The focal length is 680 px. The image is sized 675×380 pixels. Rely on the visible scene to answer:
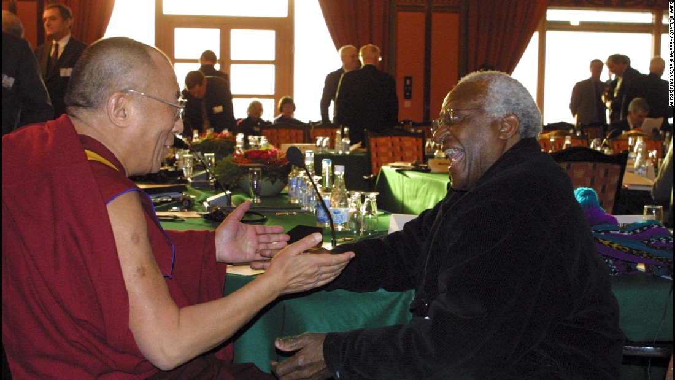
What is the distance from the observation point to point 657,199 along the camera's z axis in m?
3.11

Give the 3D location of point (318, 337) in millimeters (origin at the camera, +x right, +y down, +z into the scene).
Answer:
(-44, 334, 1541)

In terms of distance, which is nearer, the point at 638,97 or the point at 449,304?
the point at 449,304

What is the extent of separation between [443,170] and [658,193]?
1623 millimetres

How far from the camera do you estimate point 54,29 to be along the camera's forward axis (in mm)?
5543

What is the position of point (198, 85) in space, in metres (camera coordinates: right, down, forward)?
(-1.39, -1.05, 6.80)

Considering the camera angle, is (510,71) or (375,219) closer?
(375,219)

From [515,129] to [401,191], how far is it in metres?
3.12

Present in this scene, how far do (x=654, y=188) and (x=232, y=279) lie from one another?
224 cm

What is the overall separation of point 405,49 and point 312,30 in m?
1.49

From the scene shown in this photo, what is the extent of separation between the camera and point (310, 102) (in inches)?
426

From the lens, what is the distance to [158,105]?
4.77 feet

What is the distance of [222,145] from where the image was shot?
4633mm

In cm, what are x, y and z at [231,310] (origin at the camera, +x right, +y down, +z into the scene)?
(-21, 24, 136)

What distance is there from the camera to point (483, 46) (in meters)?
10.7

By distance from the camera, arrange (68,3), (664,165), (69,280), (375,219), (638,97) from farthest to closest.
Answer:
(68,3)
(638,97)
(664,165)
(375,219)
(69,280)

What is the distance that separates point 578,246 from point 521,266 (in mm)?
175

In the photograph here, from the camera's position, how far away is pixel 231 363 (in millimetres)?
1773

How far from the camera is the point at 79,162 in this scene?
1.23 m

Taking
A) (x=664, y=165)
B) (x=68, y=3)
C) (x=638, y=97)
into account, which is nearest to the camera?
(x=664, y=165)

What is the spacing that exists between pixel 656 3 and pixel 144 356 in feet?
37.9

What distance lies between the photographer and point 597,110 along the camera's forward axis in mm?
10141
